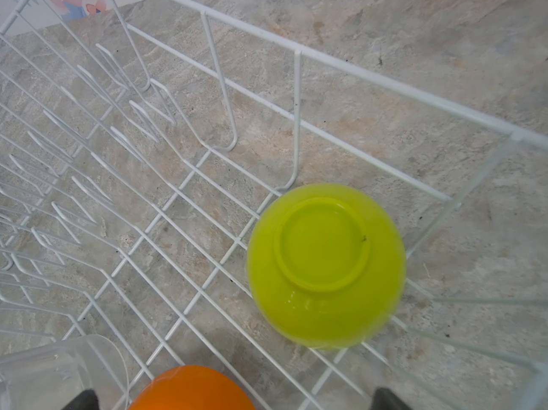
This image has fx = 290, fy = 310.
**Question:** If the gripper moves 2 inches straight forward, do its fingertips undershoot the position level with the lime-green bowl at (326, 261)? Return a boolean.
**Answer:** true

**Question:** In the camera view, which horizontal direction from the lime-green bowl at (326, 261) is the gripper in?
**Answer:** left

